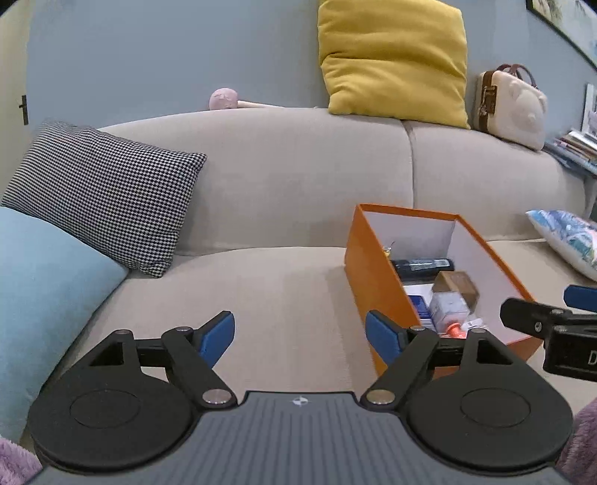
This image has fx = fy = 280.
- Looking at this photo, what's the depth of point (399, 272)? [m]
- 0.442 m
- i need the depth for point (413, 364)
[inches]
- 3.0 in
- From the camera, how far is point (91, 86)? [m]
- 0.523 m
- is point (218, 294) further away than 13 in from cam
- Yes
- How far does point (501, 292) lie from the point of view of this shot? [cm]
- 32.1 cm
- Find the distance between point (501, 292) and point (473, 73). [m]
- 0.705 m
